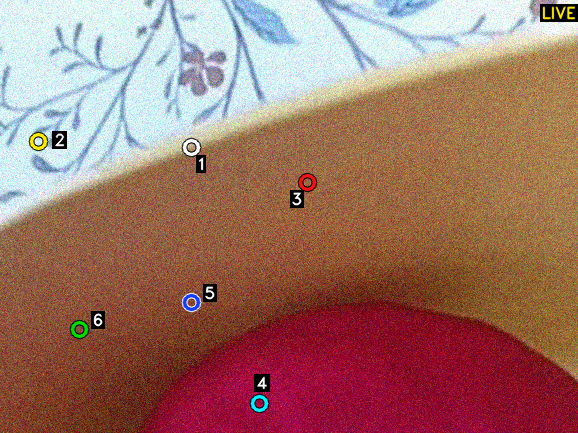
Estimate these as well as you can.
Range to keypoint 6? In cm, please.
8.0 cm
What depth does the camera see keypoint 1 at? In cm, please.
6.1 cm
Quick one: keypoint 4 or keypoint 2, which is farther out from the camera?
Keypoint 2
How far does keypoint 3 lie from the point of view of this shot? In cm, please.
6.7 cm
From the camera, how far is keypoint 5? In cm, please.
8.4 cm
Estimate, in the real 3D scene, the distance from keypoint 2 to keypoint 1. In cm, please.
17.5 cm
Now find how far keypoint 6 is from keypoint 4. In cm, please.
2.4 cm
